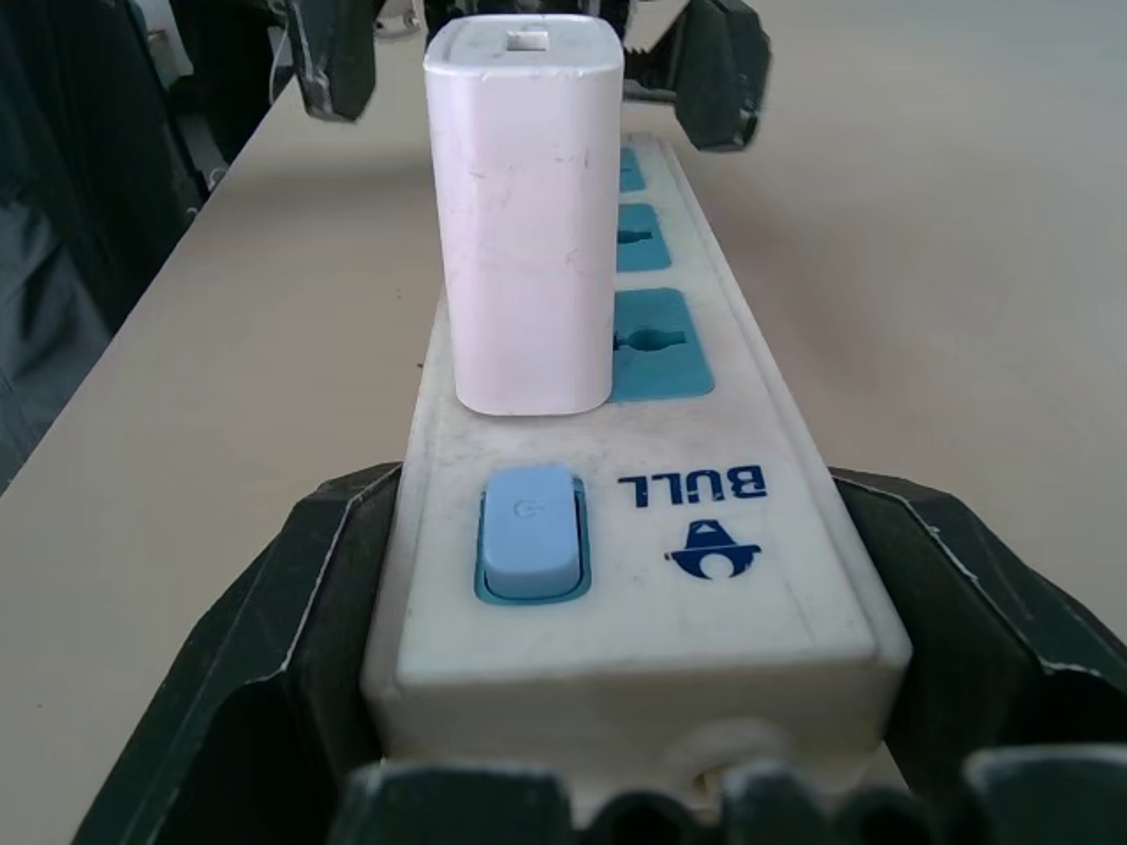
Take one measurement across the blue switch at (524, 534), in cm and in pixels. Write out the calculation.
Actual size ~ 1.1 cm
Edges: (479, 534), (581, 534)
Apparent size = 581 - 479 = 102 px
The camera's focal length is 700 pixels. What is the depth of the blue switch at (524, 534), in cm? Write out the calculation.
Distance = focal length * actual size / apparent size = 700 * 1.1 / 102 = 7.5 cm
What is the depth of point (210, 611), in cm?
6.4
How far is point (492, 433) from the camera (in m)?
0.095
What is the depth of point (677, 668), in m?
0.068
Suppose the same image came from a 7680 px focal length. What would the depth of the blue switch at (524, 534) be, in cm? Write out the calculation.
Distance = focal length * actual size / apparent size = 7680 * 1.1 / 102 = 82.8 cm
